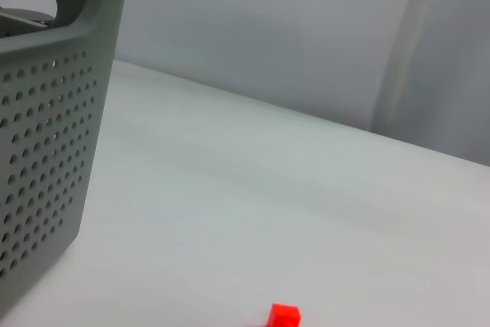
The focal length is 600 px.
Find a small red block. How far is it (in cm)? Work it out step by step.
Location: (283, 322)
Edges: (268, 317), (298, 325)
Span in pixels = √((298 - 268)² + (325 - 317)²) = 31 px
True span ≈ 1.7 cm
Distance from the camera = focal length × true span / span in pixels = 600 × 1.7 / 31 = 32.9 cm
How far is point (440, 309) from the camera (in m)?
0.414
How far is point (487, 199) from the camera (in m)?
0.642
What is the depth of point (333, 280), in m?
0.425
